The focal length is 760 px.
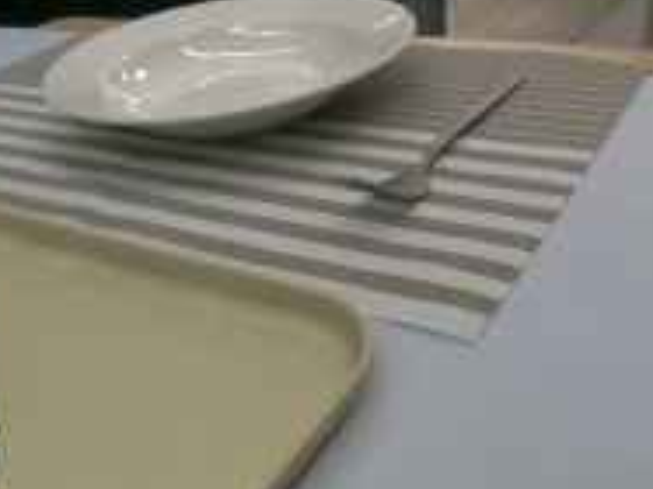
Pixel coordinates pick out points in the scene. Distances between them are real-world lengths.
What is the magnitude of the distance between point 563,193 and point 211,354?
16.9 cm

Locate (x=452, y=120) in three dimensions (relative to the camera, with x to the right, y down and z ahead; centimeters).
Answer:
(6.6, -6.5, 40.9)

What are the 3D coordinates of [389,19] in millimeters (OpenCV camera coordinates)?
(36, -130, 455)

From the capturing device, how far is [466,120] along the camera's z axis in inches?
15.55

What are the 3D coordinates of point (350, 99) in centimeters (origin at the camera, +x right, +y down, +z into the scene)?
(1.4, -8.3, 45.1)

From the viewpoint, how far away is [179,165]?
39.8 cm

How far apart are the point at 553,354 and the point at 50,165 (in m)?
0.29

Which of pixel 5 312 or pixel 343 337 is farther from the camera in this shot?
pixel 5 312

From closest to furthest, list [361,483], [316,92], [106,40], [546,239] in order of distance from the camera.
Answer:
[361,483], [546,239], [316,92], [106,40]

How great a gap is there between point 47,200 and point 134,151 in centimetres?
6.0

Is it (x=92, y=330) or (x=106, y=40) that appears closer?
(x=92, y=330)

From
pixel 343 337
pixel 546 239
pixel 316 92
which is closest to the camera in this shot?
pixel 343 337

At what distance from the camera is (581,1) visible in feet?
9.44

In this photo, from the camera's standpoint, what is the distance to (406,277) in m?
0.29

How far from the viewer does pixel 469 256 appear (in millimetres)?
295

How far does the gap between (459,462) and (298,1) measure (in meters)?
0.38

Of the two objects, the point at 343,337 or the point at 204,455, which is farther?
the point at 343,337

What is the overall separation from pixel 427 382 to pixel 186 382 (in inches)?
3.06

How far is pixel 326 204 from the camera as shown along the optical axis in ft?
1.13

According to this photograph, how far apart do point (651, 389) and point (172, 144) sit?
0.938ft

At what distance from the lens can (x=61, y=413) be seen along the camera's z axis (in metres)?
0.24

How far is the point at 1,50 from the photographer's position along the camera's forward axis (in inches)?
24.73

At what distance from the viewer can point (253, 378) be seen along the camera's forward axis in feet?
0.80
